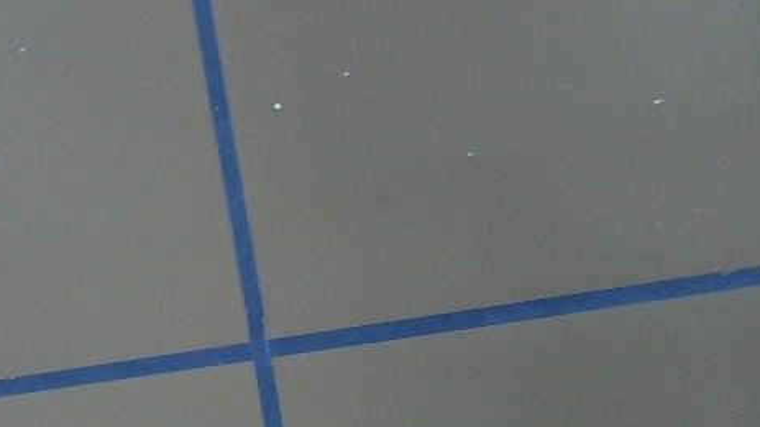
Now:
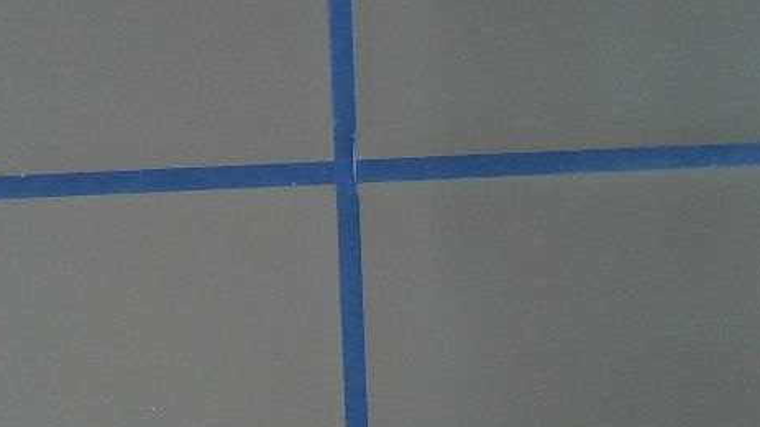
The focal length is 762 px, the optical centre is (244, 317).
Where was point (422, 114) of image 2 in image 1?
[317, 296]
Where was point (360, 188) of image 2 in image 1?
[273, 361]
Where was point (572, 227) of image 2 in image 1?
[454, 376]
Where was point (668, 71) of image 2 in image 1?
[520, 238]
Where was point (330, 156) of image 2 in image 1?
[246, 339]
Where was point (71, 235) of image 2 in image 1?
[52, 421]
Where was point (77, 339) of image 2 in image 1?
out of view
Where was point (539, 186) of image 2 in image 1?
[421, 345]
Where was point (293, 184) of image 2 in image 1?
[219, 364]
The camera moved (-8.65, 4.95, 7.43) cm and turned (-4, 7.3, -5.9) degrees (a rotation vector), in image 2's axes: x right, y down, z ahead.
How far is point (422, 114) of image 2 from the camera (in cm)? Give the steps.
Same point in image 1: (317, 296)
Lens distortion: small
Corrected for the turn = (317, 296) rotated by (4, -7.3, 5.9) degrees = (224, 245)
Shift in x = 224 − 422 = -198 px
Pixels from centre = 224 − 244 = -20 px
Depth = (focal length × move right − pixels from centre × move ahead) ÷ shift = (762 × (-8.65) − (-20) × 7.43) ÷ (-198) = (-6591.3 − (-148.6)) ÷ (-198) = -6442.7 ÷ (-198) = 32.5 cm
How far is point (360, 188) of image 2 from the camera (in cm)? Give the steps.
Same point in image 1: (273, 361)
Lens distortion: small
Corrected for the turn = (273, 361) rotated by (4, -7.3, 5.9) degrees = (174, 306)
Shift in x = 174 − 360 = -186 px
Pixels from centre = 174 − 244 = -70 px
Depth = (focal length × move right − pixels from centre × move ahead) ÷ shift = (762 × (-8.65) − (-70) × 7.43) ÷ (-186) = (-6591.3 − (-520.1)) ÷ (-186) = -6071.2 ÷ (-186) = 32.6 cm
